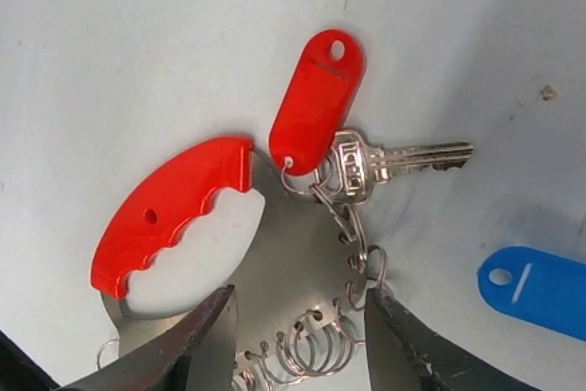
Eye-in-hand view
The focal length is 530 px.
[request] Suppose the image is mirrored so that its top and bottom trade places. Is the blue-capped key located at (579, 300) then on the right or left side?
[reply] Right
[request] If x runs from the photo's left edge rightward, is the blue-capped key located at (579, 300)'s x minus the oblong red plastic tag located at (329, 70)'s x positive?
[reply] Yes
